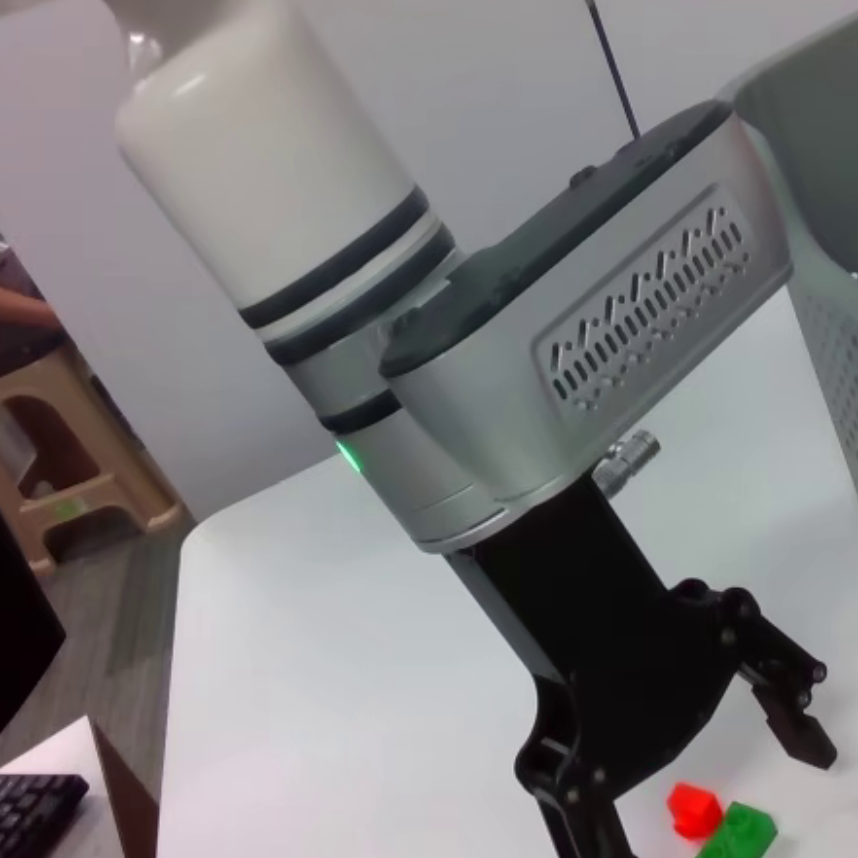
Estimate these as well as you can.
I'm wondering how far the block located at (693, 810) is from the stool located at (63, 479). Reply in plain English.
Somewhere around 249 centimetres.
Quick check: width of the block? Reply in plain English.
Close to 2 centimetres.
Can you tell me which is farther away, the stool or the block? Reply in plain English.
The stool is farther.
